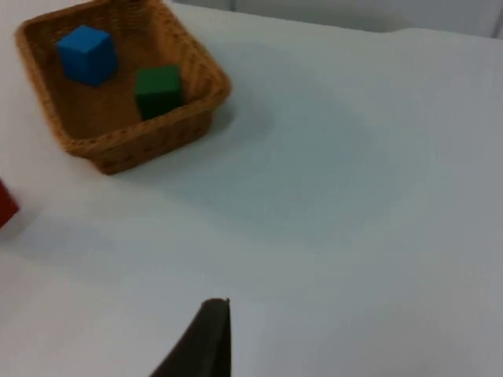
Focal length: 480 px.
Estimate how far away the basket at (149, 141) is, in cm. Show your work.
Physical span ≈ 19.7 cm
Edge pixels: (43, 109), (200, 43)
Span in the image = √((200 - 43)² + (109 - 43)²) = 170 px
Depth = focal length × physical span / span in the image = 480 × 19.7 / 170 = 55.6 cm
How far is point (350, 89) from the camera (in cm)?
61.9
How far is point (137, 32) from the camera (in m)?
0.69
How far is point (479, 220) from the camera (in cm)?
47.7
